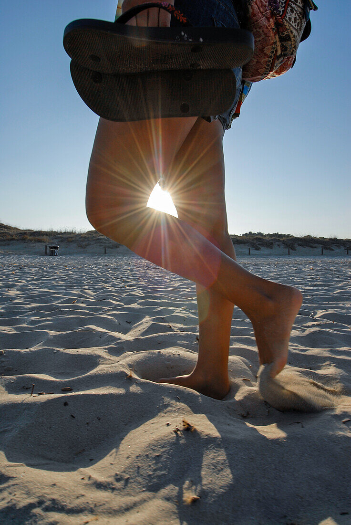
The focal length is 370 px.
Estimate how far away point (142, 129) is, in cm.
61.6
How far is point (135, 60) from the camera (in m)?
0.52
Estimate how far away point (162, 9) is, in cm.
50.6
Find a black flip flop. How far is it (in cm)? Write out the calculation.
Pixel: (154, 93)
Edges: (77, 90), (234, 92)
Span in pixels = √((234 - 77)² + (92 - 90)²) = 157 px
Physical span ≈ 23.9 cm
Depth = focal length × physical span / span in pixels = 370 × 23.9 / 157 = 56.3 cm
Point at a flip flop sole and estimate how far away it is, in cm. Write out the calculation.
Pixel: (155, 47)
Edges: (63, 45), (252, 49)
Span in pixels = √((252 - 63)² + (49 - 45)²) = 189 px
Physical span ≈ 25.6 cm
Depth = focal length × physical span / span in pixels = 370 × 25.6 / 189 = 50.1 cm
